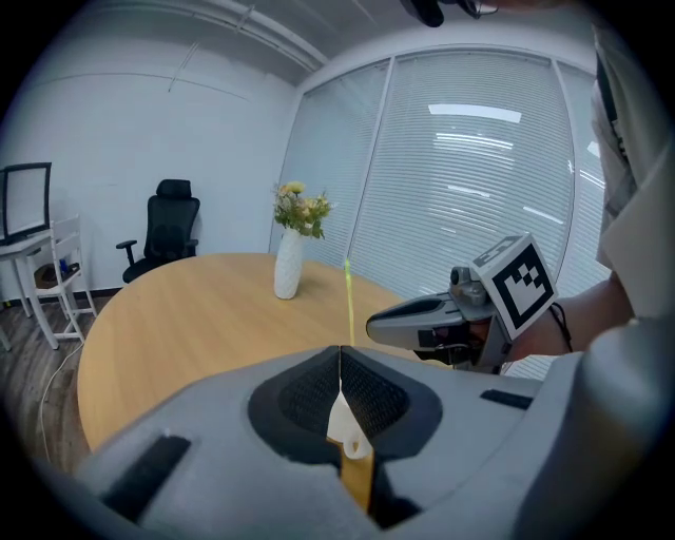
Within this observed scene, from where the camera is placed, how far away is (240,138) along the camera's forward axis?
4.248 ft

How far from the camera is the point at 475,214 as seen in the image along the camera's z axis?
60.3 cm

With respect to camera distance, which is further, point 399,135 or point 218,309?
point 399,135

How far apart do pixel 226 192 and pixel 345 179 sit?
1357 mm

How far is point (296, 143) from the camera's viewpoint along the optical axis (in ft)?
4.481

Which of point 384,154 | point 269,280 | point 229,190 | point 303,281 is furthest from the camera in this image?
point 229,190

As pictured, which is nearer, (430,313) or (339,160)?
(430,313)

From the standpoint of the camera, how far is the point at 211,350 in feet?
0.722

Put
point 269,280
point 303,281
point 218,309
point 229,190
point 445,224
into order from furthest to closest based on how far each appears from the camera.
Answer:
point 229,190, point 445,224, point 303,281, point 269,280, point 218,309

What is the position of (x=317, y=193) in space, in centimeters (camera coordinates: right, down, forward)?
(-16.8, -61.2, 121.9)

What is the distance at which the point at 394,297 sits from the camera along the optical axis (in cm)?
70.0

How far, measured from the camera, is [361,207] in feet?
3.228

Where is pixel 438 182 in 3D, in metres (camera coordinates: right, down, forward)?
(0.517, -0.445, 0.690)

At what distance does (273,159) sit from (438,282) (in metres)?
1.956

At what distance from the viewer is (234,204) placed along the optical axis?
1.521 meters

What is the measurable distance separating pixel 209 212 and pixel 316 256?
4.428ft

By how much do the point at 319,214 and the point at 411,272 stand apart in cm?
63.2

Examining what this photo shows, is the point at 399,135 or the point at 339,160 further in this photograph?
the point at 339,160

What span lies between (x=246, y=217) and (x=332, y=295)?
1.622 meters

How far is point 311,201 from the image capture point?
40.1cm

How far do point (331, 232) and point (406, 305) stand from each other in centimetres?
102.1

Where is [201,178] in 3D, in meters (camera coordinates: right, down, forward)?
(-1.424, -0.938, 1.223)

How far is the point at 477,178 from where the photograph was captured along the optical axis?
0.566m
